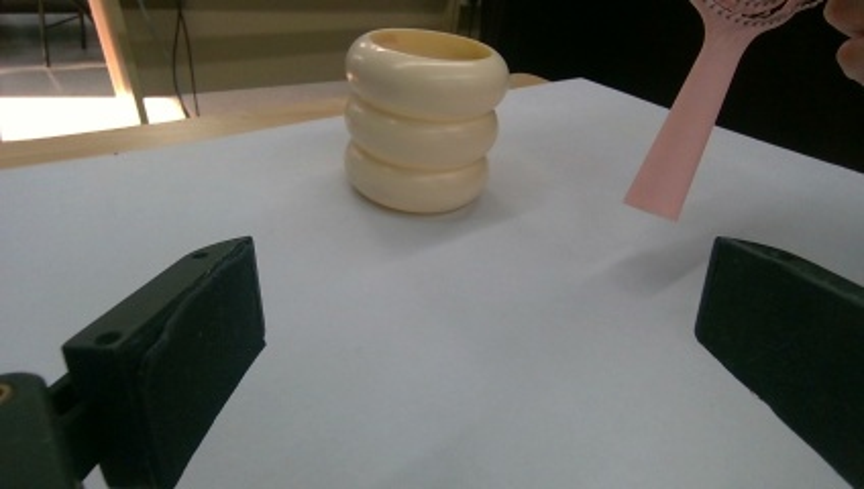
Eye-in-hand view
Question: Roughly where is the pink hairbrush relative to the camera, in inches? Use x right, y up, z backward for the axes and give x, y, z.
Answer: (4.7, 1.1, -9.0)

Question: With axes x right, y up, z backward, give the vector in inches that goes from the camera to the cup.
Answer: (-0.1, 3.6, -9.5)

